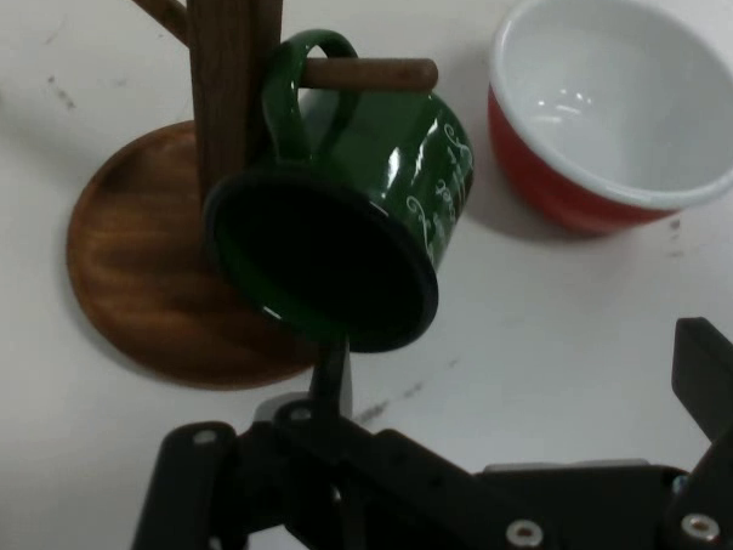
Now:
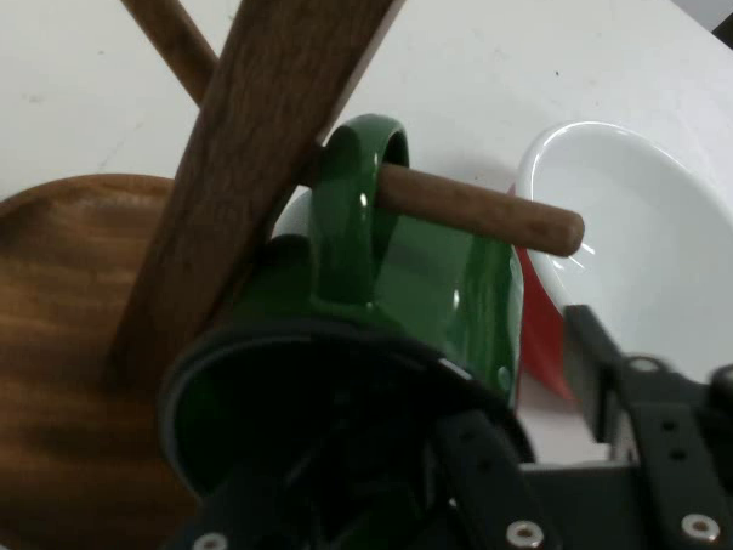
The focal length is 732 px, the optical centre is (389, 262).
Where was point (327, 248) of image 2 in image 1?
[281, 123]
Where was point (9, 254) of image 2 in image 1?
[125, 191]
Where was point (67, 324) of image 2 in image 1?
[173, 231]
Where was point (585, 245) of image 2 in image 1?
[581, 97]
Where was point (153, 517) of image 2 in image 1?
[253, 345]
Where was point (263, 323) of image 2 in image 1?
[253, 178]
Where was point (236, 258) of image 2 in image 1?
[245, 149]
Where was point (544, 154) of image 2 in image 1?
[514, 26]
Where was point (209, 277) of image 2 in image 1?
[236, 167]
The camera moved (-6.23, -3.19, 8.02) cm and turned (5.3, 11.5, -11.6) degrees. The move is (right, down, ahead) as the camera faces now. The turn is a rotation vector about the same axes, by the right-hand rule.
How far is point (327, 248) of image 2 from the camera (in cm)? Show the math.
Same point in image 1: (281, 123)
Lens distortion: small
Without the rotation = (281, 123) rotated by (-5.3, -11.5, 11.6) degrees = (153, 152)
Disparity in x = 153 - 327 = -174 px
Pixels from centre = 153 - 389 = -236 px
Depth = (focal length * move right - pixels from centre * move ahead) / disparity = (732 * (-6.23) - (-236) * 8.02) / (-174) = (-4560.36 - (-1892.72)) / (-174) = -2667.64 / (-174) = 15.3 cm
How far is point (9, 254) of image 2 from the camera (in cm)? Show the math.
Same point in image 1: (125, 191)
Lens distortion: small
Without the rotation = (125, 191) rotated by (-5.3, -11.5, 11.6) degrees = (-37, 183)
Disparity in y = 183 - 254 = -71 px
Pixels from centre = 183 - 262 = -79 px
Depth = (focal length * move down - pixels from centre * move ahead) / disparity = (732 * (-3.19) - (-79) * 8.02) / (-71) = (-2335.08 - (-633.58)) / (-71) = -1701.5 / (-71) = 24.0 cm
